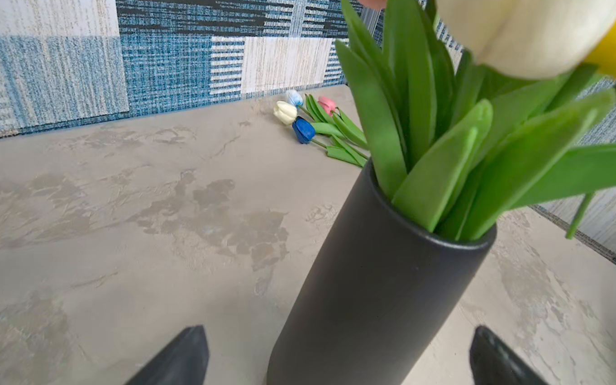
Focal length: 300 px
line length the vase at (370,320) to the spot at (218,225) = 26.8 cm
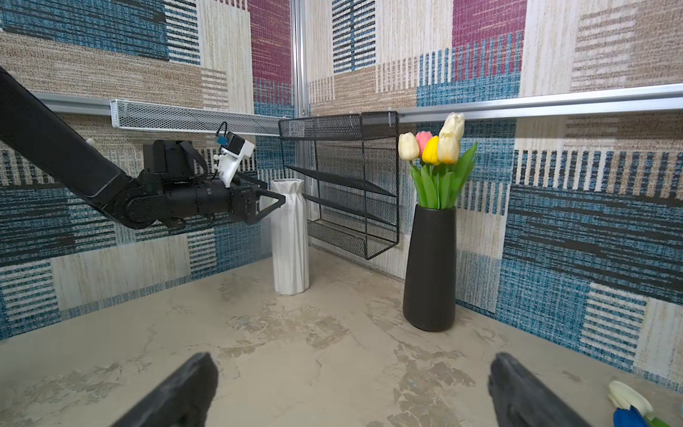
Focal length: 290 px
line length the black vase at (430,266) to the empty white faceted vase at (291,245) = 30.0 cm
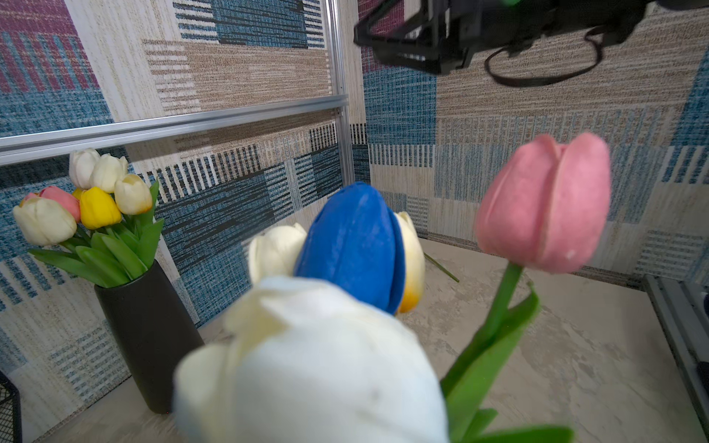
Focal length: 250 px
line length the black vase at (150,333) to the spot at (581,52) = 82.6 cm
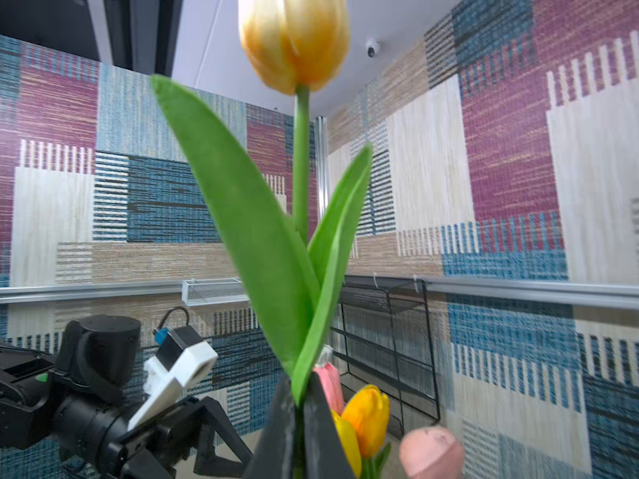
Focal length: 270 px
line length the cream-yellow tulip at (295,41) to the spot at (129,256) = 75.2 cm
